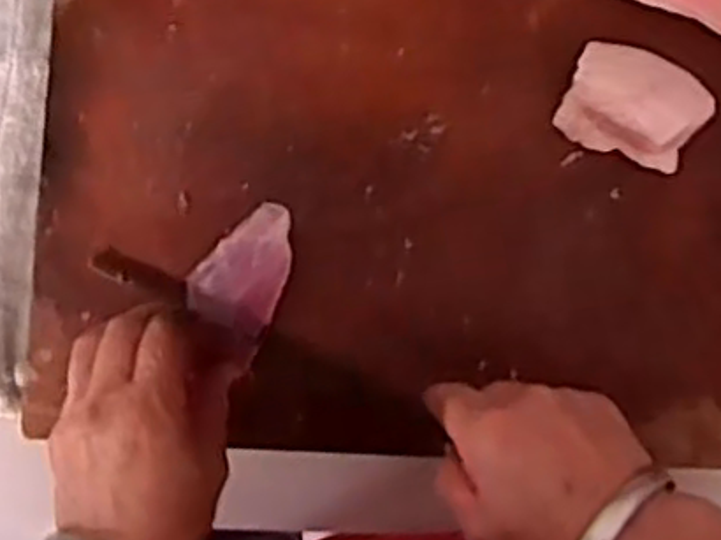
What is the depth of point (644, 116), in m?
0.528
